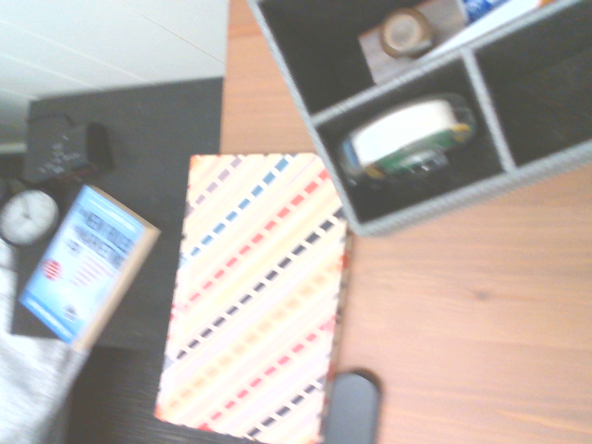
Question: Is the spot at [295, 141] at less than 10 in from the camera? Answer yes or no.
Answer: no

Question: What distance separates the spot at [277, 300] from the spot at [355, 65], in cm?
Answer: roughly 17.6 cm

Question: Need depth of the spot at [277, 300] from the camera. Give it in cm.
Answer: roughly 41.3 cm

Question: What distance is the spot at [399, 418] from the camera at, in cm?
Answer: roughly 38.1 cm

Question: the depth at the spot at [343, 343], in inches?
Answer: roughly 15.7 in

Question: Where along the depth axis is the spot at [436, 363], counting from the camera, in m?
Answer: roughly 0.372 m

